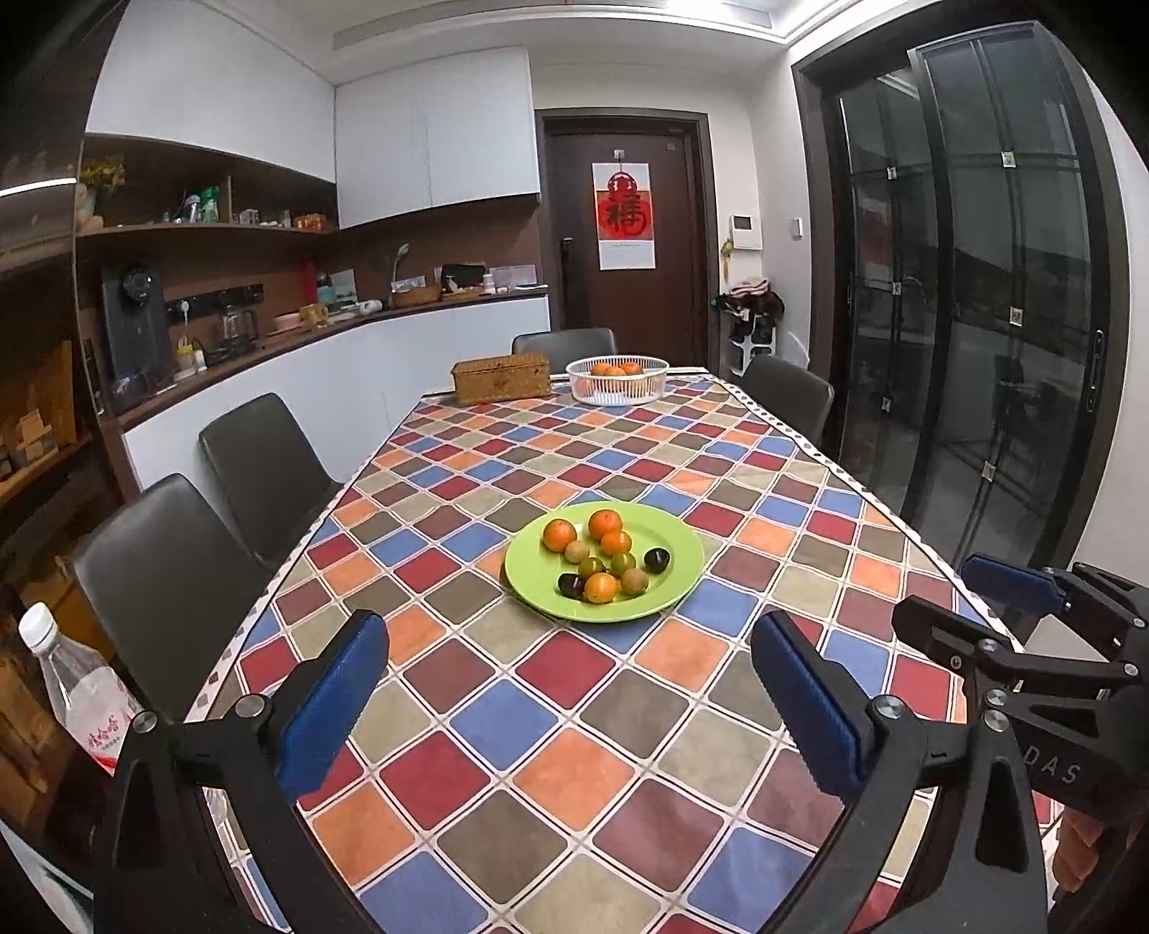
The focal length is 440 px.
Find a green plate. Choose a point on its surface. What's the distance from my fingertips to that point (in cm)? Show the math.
Where the fingertips would meet: at (568, 603), depth ≈ 13.1 cm
Green plate: at (676, 554), depth ≈ 47.0 cm
Ahead = object depth − fingertip depth = 47.0 − 13.1 = 33.9 cm
Right of the fingertips ≈ 11.7 cm
Down from the fingertips ≈ 3.7 cm
Total distance = √(ahead² + right² + down²) = √(33.9² + 11.7² + 3.7²) = 36.1 cm
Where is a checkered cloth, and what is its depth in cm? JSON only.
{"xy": [575, 755], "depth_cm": 28.0}
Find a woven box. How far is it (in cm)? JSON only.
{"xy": [501, 379], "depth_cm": 107.6}
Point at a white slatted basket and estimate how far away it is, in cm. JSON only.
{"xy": [616, 389], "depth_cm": 96.2}
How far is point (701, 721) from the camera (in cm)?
29.4
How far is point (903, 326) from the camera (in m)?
1.26
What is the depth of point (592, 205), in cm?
210.1
